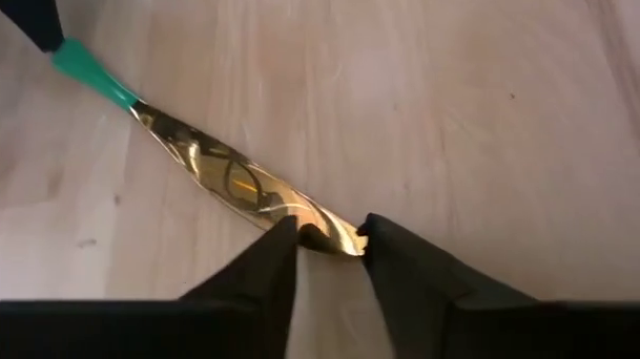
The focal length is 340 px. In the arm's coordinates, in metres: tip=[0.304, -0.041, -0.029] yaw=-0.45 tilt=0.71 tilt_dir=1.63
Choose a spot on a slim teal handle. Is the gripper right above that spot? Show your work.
Slim teal handle: at (83, 65)
Spot straight below the gripper: (337, 232)
Offset right in the image ≈ -0.112 m
Offset up in the image ≈ 0.077 m
Image right, in the arm's axes = (cos(yaw), sin(yaw)) = (cos(-0.45), sin(-0.45)) = (0.900, -0.435)
Image up, in the arm's axes = (-sin(yaw), cos(yaw)) = (0.435, 0.900)
Move = offset right × image right + offset up × image up = -0.112 × (0.900, -0.435) + 0.077 × (0.435, 0.900) = (-0.067, 0.118) m
New position = tip + move = (0.304, -0.041) + (-0.067, 0.118) = (0.237, 0.077) m
Length of the move = √((-0.067)² + 0.118²) = 0.136 m
Lined up (within 0.02 m)? 0.136 ≥ 0.02, so no
